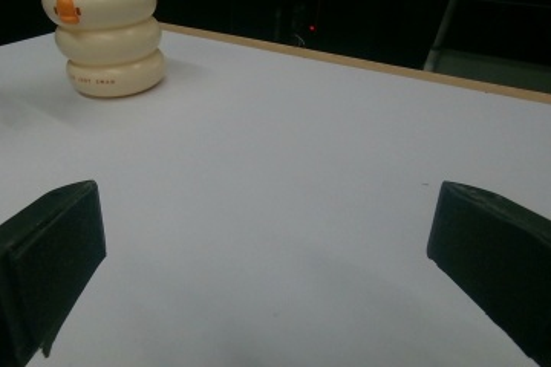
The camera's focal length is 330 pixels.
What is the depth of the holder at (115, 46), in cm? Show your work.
Actual size ≈ 9.2 cm
Opposite edges: (60, 48), (159, 48)
Apparent size = 159 - 60 = 99 px
Distance from the camera = focal length * actual size / apparent size = 330 * 9.2 / 99 = 30.7 cm
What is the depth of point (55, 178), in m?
0.232
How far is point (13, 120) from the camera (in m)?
0.302
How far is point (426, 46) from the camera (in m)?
1.416
